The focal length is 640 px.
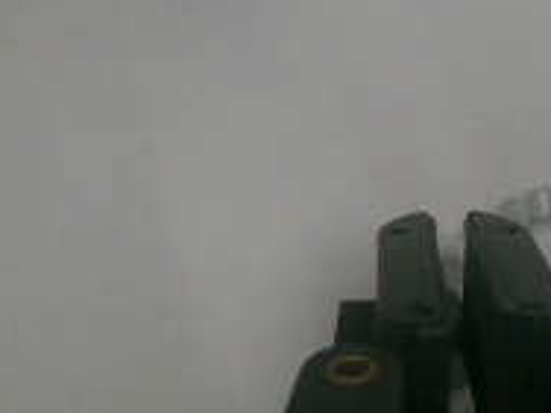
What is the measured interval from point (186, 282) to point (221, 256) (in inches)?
0.87

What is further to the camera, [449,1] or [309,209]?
[449,1]

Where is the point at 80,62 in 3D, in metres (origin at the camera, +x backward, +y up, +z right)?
(-0.146, 0.031, -0.041)

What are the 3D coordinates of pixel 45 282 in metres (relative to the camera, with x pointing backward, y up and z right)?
(-0.105, -0.012, -0.035)

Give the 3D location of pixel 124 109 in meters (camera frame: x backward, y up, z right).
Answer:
(-0.138, 0.020, -0.030)

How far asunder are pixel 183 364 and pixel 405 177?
4.8 cm

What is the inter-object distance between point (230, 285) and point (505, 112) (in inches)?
2.53

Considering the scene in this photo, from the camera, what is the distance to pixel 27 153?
0.120 meters

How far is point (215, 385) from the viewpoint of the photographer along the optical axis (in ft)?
0.307

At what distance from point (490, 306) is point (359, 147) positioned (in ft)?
0.192

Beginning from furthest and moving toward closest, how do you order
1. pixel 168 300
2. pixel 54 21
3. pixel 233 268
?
pixel 54 21 → pixel 233 268 → pixel 168 300

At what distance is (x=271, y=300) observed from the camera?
0.100 metres

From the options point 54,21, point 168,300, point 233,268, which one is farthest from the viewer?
point 54,21

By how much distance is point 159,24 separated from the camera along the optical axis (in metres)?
0.146

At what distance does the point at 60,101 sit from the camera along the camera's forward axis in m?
0.127

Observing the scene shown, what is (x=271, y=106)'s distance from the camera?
0.134m

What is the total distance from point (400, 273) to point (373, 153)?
0.152ft

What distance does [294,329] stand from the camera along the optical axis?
3.74 inches

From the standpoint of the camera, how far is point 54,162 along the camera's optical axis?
11.8cm

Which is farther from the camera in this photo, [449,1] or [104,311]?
[449,1]

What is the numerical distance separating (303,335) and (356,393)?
0.099 feet

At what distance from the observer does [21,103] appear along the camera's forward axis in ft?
0.416

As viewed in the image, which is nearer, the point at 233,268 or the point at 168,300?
the point at 168,300
